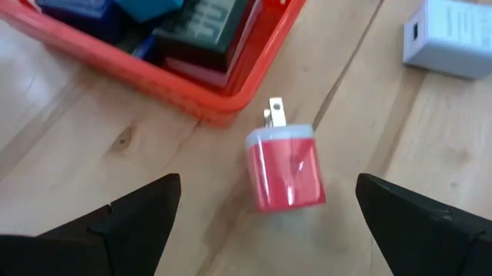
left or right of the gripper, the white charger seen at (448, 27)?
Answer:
Right.
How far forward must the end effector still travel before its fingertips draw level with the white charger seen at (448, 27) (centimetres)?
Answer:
5.3 cm.
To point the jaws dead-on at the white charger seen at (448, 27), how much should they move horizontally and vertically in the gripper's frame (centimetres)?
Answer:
Right 10.0 cm; up 6.7 cm.
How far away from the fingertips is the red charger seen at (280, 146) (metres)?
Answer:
0.019 m.
